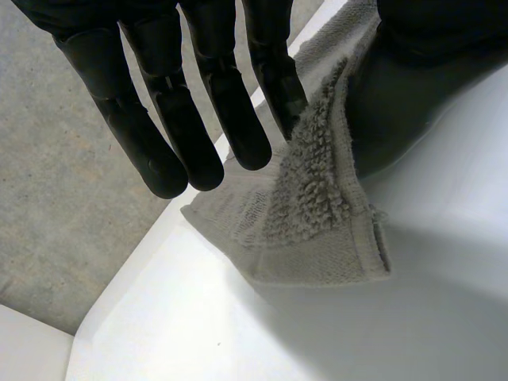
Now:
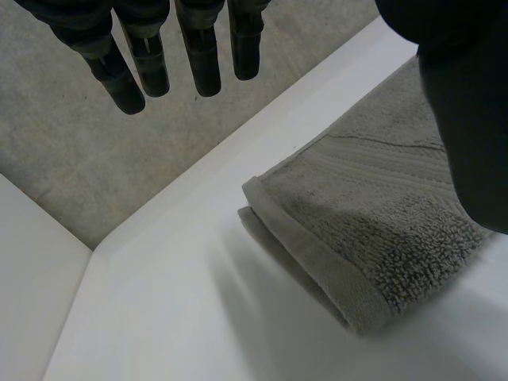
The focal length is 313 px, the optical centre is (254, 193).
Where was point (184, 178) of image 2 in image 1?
[154, 230]
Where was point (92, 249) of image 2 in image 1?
[73, 334]
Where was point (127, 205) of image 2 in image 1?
[101, 275]
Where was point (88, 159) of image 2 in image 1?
[47, 239]
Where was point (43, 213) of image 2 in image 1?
[7, 311]
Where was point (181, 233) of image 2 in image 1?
[162, 288]
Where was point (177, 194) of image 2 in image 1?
[151, 249]
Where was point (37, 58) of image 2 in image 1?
out of view
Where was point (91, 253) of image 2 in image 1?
[73, 338]
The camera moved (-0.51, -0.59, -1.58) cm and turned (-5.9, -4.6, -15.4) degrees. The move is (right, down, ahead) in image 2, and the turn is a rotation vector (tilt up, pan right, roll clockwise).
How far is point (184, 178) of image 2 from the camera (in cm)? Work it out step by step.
Match in image 1: (154, 230)
Lens distortion: small
Without the rotation = (154, 230) rotated by (5.9, 4.6, 15.4) degrees = (179, 174)
Parallax in x = 179 - 184 = -5 px, too small to triangulate
Depth by eye ≈ 60.7 cm
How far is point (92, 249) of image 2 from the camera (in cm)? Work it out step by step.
Match in image 1: (73, 334)
Lens distortion: small
Without the rotation = (73, 334) rotated by (5.9, 4.6, 15.4) degrees = (86, 247)
Parallax in x = 86 - 92 = -6 px, too small to triangulate
Depth by eye ≈ 63.4 cm
